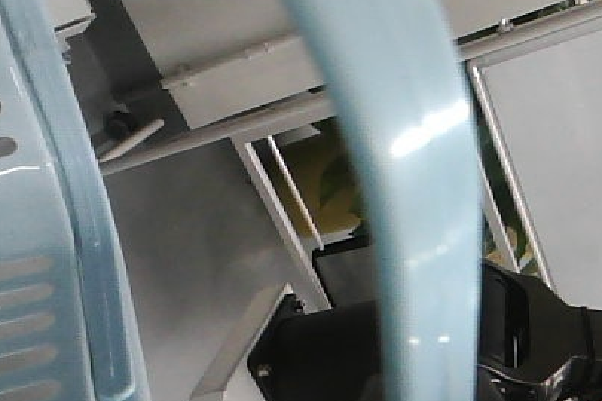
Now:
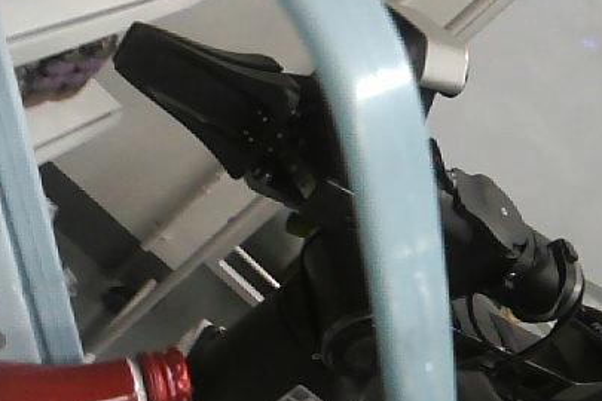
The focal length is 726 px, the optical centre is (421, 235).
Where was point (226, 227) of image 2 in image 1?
[262, 109]
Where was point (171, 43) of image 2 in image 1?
moved
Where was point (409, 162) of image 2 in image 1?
moved
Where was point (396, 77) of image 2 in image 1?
moved
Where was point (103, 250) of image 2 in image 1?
[121, 71]
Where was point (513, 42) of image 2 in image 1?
out of view
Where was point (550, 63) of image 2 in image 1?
out of view
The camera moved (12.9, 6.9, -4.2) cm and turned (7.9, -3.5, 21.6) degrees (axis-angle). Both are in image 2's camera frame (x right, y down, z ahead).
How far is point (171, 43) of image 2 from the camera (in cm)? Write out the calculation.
Same point in image 1: it moved, so can't triangulate
Depth by eye ≈ 33.6 cm
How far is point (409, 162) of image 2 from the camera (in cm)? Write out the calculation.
Same point in image 1: it moved, so can't triangulate
Depth by eye ≈ 8.0 cm
